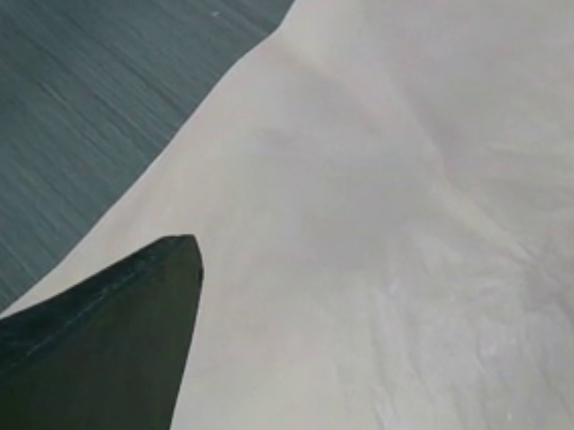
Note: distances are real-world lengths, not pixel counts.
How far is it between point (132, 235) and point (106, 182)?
1.57 inches

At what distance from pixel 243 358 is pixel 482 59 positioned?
0.608 feet

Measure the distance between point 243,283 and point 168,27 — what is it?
0.554 ft

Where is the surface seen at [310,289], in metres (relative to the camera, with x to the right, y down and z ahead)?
(0.012, 0.035, 0.385)

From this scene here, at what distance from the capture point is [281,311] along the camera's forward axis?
389 mm

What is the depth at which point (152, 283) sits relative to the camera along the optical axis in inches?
5.16

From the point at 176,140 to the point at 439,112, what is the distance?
151mm

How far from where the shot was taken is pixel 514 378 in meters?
0.331

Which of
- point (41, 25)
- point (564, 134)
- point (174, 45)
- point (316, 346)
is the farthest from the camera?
point (41, 25)

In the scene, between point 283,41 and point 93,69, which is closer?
point 283,41

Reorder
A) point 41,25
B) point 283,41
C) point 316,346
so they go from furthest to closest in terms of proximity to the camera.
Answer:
point 41,25, point 283,41, point 316,346

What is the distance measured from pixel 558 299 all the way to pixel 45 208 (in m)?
0.297

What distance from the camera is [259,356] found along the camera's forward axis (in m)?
0.388

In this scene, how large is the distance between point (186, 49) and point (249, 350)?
18.0 cm

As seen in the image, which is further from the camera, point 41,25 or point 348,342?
point 41,25

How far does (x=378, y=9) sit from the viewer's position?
410 millimetres

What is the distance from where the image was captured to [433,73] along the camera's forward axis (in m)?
0.386

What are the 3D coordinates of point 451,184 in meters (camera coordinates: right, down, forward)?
(0.078, -0.014, 0.366)

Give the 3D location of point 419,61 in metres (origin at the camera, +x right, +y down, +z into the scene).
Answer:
(0.067, -0.077, 0.391)

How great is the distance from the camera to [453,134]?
372 millimetres

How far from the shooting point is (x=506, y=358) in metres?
0.334

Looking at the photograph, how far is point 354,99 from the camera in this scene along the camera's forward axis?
1.319ft

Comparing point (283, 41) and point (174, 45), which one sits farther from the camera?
point (174, 45)
